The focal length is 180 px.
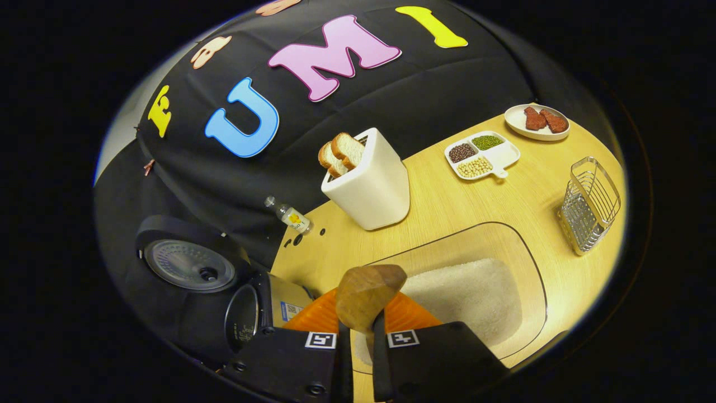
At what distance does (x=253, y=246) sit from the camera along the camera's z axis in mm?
846

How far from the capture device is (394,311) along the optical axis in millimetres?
93

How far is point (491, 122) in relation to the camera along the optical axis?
14.43 inches

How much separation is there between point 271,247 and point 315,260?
0.53 meters

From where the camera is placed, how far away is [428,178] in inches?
16.28

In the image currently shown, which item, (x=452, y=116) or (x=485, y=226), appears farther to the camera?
(x=452, y=116)

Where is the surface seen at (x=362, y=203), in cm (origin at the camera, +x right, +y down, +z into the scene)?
(0.6, -0.5, 33.7)

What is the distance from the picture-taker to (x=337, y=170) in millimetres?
335

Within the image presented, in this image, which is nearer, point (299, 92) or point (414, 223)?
point (414, 223)

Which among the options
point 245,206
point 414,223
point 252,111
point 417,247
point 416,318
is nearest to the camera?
point 416,318

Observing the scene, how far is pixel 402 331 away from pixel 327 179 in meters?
0.32

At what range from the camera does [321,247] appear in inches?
20.12

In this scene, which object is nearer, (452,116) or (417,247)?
(417,247)

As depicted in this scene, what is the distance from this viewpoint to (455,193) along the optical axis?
1.081 ft

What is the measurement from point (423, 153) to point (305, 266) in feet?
1.73

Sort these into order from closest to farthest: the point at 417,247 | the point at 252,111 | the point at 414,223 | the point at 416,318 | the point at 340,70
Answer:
the point at 416,318
the point at 417,247
the point at 414,223
the point at 340,70
the point at 252,111

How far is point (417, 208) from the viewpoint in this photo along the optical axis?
374mm

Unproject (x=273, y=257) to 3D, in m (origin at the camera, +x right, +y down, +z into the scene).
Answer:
(-0.500, 0.340, 0.920)

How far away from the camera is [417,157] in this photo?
500 millimetres

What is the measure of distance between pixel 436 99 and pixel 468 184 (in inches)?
15.01

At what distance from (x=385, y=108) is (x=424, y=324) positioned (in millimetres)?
606

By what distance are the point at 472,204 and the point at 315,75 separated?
1.933 ft

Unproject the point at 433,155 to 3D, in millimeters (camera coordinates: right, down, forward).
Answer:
(206, -160, 455)
